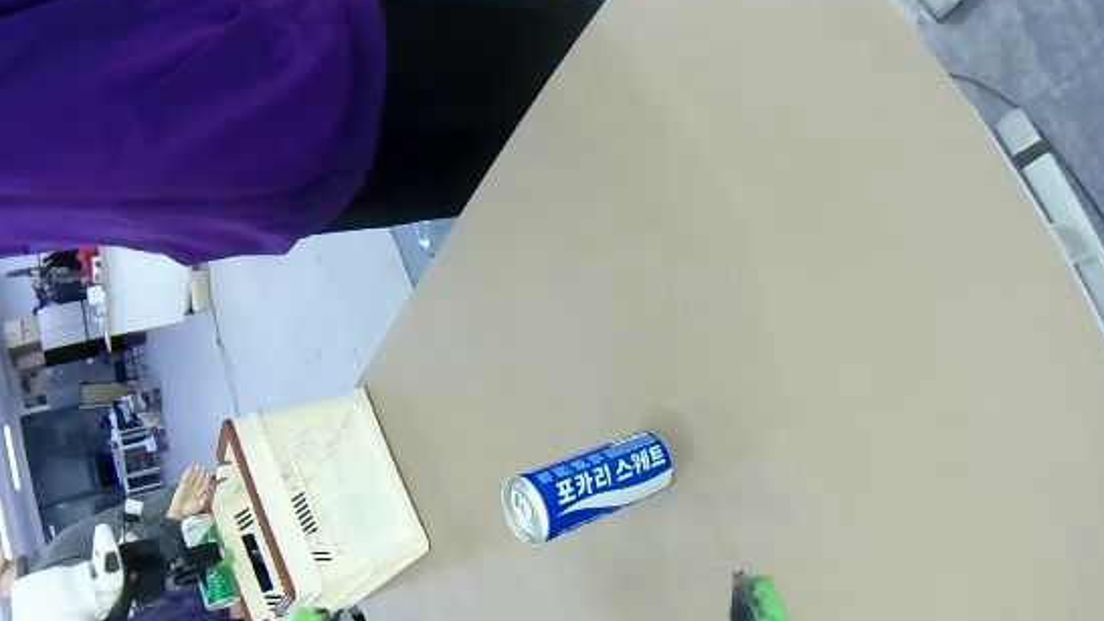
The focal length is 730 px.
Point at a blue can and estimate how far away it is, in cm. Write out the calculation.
Pixel: (563, 496)
Edge pixels: (576, 456), (600, 516)
Apparent size = sqrt((600 - 576)**2 + (516 - 456)**2) = 65 px
Actual size ~ 4.7 cm
Depth = focal length * actual size / apparent size = 730 * 4.7 / 65 = 52.8 cm
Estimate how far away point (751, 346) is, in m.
0.494
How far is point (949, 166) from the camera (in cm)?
35.1
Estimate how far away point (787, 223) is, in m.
0.448
